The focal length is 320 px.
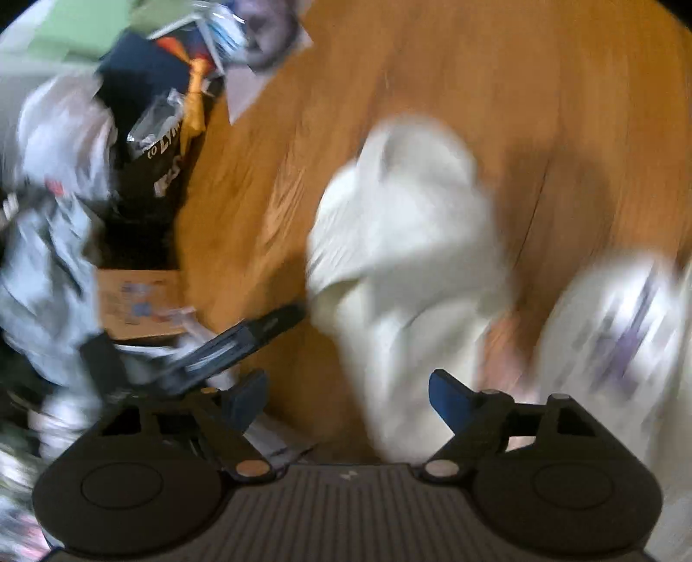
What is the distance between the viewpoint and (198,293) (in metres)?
0.573

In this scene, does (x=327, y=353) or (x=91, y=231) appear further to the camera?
(x=91, y=231)

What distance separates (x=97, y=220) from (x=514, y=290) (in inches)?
28.58

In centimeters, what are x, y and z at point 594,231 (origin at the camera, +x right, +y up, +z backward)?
(19.4, 5.4, -19.4)

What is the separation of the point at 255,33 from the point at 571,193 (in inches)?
21.25

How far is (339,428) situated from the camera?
357mm

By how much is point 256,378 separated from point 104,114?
27.16 inches

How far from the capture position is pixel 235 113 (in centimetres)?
52.0

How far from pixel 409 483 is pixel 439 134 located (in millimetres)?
306

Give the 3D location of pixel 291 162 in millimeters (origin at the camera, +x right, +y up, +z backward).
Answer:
(-75, 189, -410)

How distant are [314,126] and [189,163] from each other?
411 mm

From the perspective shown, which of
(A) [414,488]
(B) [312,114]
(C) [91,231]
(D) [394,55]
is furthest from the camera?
(C) [91,231]

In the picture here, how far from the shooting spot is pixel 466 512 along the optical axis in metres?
0.043

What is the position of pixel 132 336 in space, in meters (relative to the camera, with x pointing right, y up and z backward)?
(-0.399, -0.067, -0.506)

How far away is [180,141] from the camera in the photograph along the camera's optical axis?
58.2 centimetres

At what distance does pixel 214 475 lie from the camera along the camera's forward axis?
2.08 inches

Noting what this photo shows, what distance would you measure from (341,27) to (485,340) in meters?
0.470

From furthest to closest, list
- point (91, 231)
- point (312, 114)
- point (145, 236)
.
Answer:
point (145, 236) > point (91, 231) > point (312, 114)

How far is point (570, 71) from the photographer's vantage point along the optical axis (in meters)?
0.186

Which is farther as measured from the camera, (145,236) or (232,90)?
(145,236)

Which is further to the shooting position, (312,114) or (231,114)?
(231,114)

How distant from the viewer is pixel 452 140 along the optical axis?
10.59 inches

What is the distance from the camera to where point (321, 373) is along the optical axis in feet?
1.228
